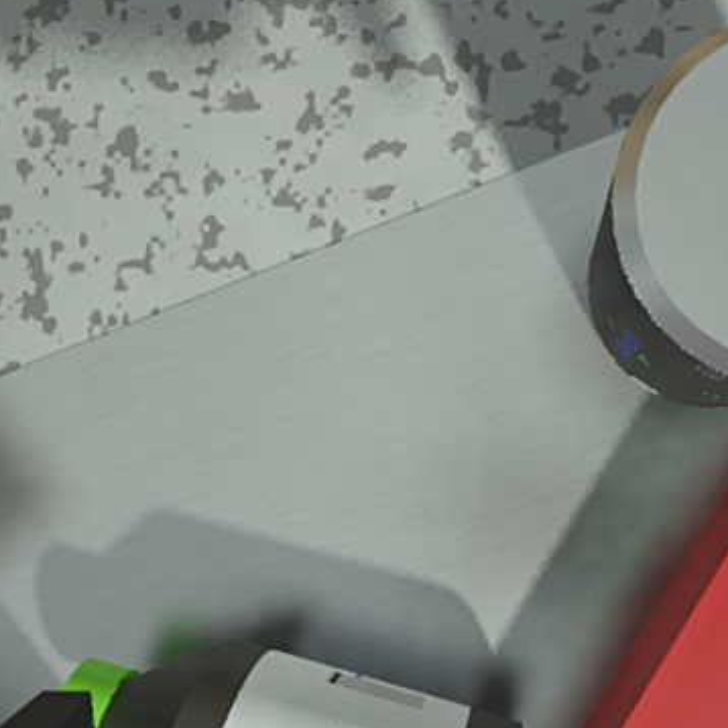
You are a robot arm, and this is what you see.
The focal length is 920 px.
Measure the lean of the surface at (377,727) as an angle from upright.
34 deg
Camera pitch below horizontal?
78 deg
